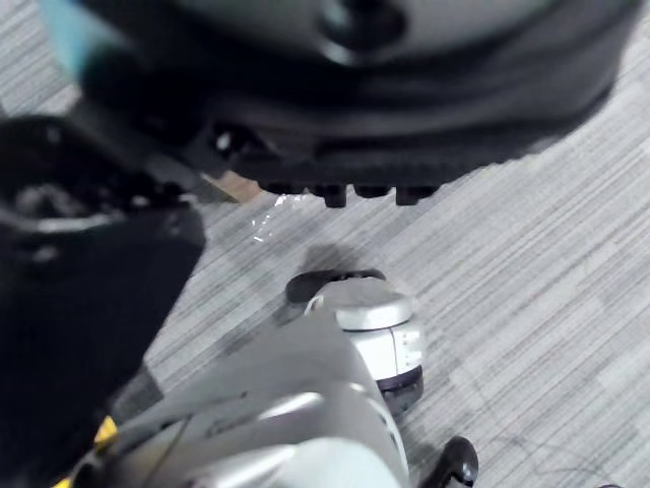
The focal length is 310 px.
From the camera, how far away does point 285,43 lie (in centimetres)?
6.1

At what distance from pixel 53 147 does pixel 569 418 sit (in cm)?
83.3

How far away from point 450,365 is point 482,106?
624 mm

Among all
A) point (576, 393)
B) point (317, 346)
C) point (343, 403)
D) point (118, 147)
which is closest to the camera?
point (118, 147)

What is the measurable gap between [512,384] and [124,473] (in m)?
0.707

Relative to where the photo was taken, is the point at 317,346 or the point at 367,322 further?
the point at 367,322

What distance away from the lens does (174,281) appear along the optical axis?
0.050 m

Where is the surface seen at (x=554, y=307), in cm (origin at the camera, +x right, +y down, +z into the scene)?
(44.4, 11.4, 61.5)

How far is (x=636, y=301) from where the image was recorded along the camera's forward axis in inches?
24.29

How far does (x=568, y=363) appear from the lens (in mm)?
611

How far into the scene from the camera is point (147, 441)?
0.074 m

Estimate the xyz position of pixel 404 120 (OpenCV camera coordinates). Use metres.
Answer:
(0.019, -0.033, 0.078)

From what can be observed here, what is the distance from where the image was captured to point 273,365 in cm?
13.1

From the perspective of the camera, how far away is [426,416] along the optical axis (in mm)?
601

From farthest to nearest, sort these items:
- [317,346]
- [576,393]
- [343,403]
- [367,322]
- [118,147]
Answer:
[576,393] > [367,322] > [317,346] > [343,403] > [118,147]

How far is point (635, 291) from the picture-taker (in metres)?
0.618

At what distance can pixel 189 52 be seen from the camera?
6.1 cm

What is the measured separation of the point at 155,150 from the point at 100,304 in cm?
3.5

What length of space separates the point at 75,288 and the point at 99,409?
0.018m

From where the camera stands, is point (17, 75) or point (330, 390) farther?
point (17, 75)

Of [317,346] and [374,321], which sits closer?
[317,346]

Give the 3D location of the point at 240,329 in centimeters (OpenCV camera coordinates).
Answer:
(-17.5, 15.4, 59.7)

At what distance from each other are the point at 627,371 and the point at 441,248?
1.466ft
